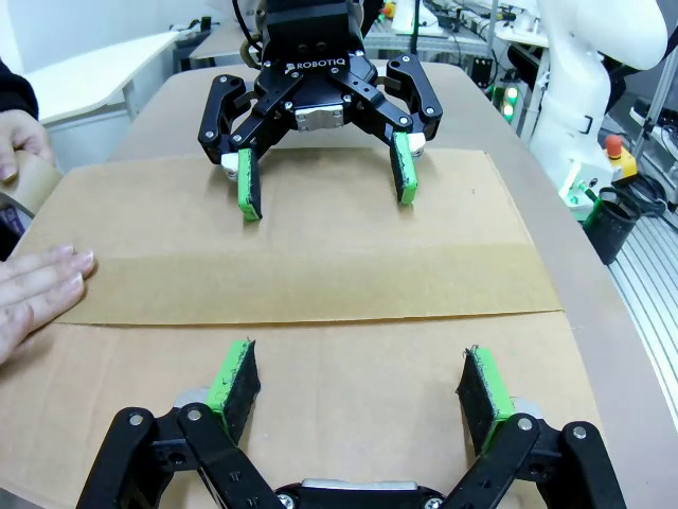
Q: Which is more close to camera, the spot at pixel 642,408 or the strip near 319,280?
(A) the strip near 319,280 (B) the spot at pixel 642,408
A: (A) the strip near 319,280
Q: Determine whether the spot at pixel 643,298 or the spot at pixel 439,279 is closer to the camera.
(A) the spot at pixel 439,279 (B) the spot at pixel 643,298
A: (A) the spot at pixel 439,279
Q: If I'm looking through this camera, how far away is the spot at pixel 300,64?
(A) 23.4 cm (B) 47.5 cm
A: (A) 23.4 cm
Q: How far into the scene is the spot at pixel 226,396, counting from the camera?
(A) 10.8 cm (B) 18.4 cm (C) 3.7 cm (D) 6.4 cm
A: (A) 10.8 cm
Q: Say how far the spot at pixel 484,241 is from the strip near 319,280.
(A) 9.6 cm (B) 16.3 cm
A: (A) 9.6 cm
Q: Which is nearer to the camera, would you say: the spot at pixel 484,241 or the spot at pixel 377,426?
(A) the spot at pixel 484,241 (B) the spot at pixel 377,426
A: (B) the spot at pixel 377,426
